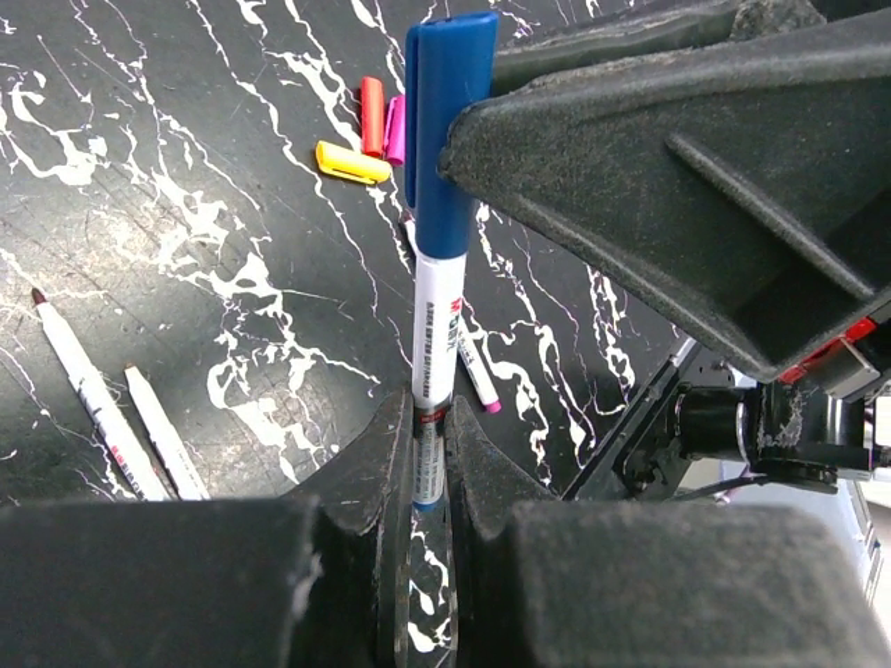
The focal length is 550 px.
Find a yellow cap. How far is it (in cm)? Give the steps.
Pixel: (338, 160)
Opposite edges: (317, 154), (387, 177)
Span in the image = sqrt((387 - 317)^2 + (177 - 154)^2) = 74 px
True span ≈ 4.1 cm
Depth = focal length * true span / span in the image = 550 * 4.1 / 74 = 30.5 cm
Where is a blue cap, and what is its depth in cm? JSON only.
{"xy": [450, 52], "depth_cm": 7.7}
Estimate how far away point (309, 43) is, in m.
0.289
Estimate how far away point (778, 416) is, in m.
0.387
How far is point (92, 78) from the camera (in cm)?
22.7
